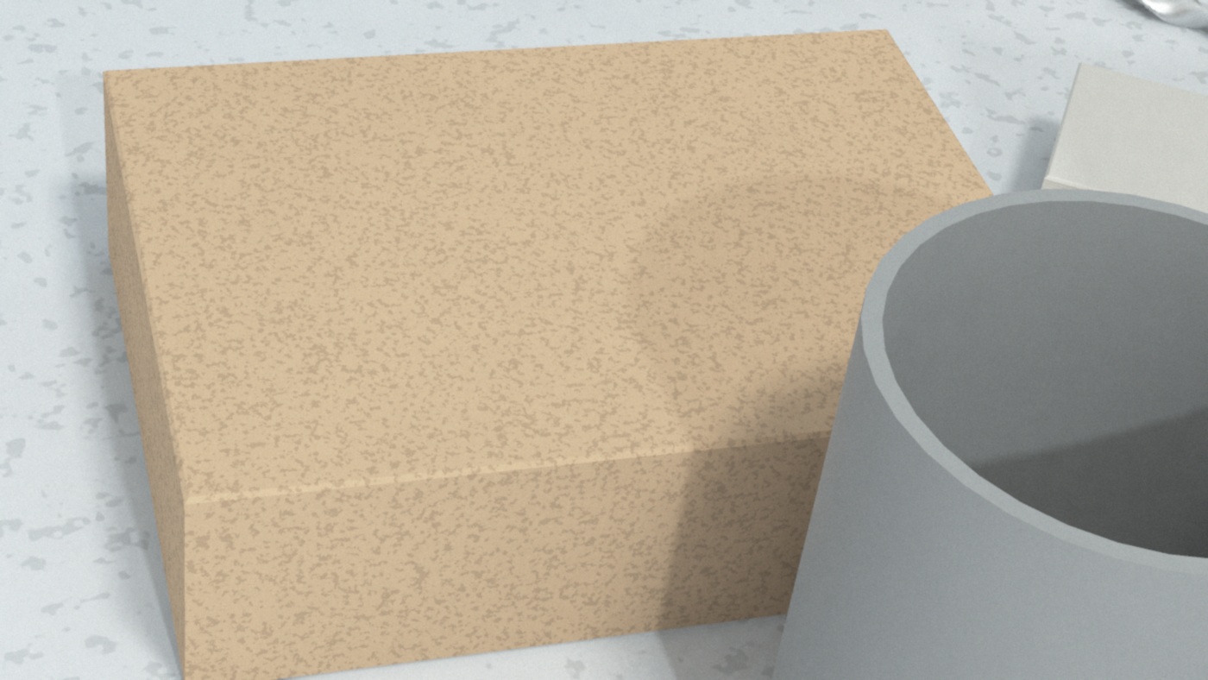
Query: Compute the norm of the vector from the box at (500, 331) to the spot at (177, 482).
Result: 64mm.
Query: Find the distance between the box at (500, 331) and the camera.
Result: 400mm.
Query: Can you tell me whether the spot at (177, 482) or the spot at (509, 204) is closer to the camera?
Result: The spot at (177, 482).
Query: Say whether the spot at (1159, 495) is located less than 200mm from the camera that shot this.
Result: No.
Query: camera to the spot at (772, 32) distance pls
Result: 572mm.
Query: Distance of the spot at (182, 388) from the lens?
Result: 379mm.
